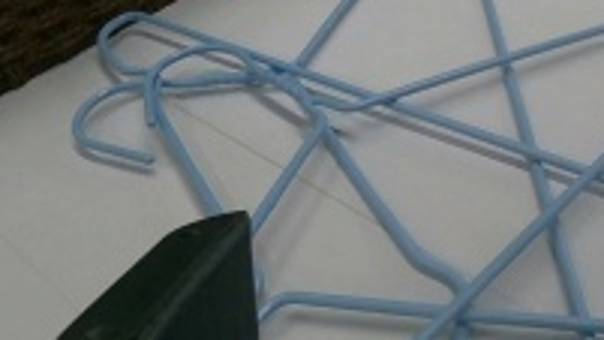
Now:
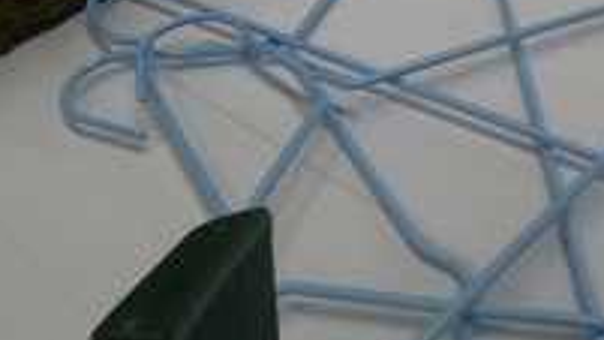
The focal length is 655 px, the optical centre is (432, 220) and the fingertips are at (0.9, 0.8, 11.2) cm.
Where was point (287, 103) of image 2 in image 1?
[288, 127]
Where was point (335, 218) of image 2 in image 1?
[334, 232]
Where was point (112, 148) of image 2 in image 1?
[121, 172]
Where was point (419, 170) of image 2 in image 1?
[414, 186]
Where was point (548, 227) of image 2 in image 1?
[537, 235]
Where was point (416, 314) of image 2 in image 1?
[410, 320]
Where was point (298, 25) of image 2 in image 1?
[299, 54]
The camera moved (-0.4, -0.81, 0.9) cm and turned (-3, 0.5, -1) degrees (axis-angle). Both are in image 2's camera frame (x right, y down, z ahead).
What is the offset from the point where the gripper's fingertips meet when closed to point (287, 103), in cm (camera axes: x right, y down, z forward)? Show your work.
In image 1: (288, 127)
Lens distortion: small, but the point shifts too little to triangulate reliably
Estimated depth ≈ 27.2 cm
Right of the camera = (x − centre x) × depth / focal length = (287 − 432) × 27.2 / 655 = -6.0 cm
Down from the camera = (y − centre y) × depth / focal length = (103 − 220) × 27.2 / 655 = -4.9 cm
Offset = (right, down, depth) − fingertips = (-6.0, -4.9, 27.2) − (0.9, 0.8, 11.2) = (-6.9, -5.7, 16.0) cm
Between the fingers? no
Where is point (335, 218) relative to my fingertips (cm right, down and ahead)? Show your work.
In image 1: (334, 232)
Lens distortion: small
Without the rotation = (334, 232) rotated by (3, -0.5, 1) degrees = (328, 196)
Disparity in y = 196 − 218 = -22 px
Pixels from centre = 196 − 220 = -24 px
Depth = (focal length × move down − pixels from centre × move ahead) / disparity = (655 × (-0.81) − (-24) × 0.9) / (-22) = (-530.55 − (-21.6)) / (-22) = -508.95 / (-22) = 23.1 cm
Right of the camera = (x − centre x) × depth / focal length = (335 − 432) × 23.1 / 655 = -3.4 cm
Down from the camera = (y − centre y) × depth / focal length = (218 − 220) × 23.1 / 655 = -0.1 cm
Offset = (right, down, depth) − fingertips = (-3.4, -0.1, 23.1) − (0.9, 0.8, 11.2) = (-4.3, -0.9, 11.9) cm
Between the fingers? no
